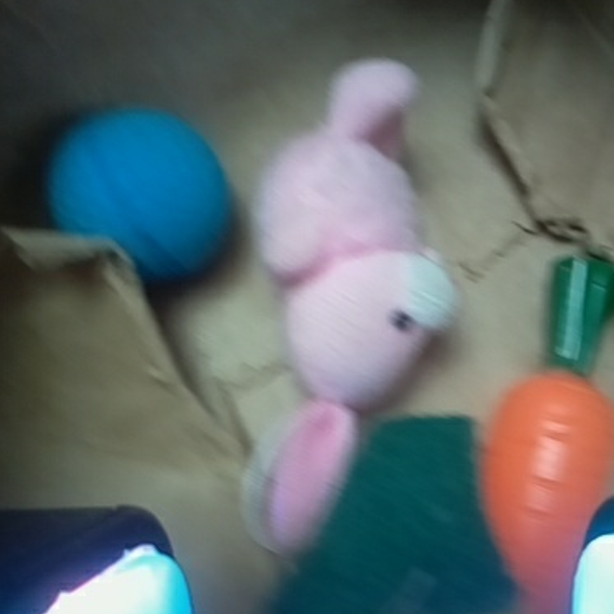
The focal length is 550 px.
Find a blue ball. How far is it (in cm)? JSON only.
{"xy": [140, 190], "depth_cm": 11.3}
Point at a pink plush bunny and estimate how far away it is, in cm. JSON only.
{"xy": [356, 307], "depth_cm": 11.2}
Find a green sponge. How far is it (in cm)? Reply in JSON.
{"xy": [397, 552], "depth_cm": 9.3}
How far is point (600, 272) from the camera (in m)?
0.133
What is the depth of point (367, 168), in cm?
11.8
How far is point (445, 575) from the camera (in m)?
0.090
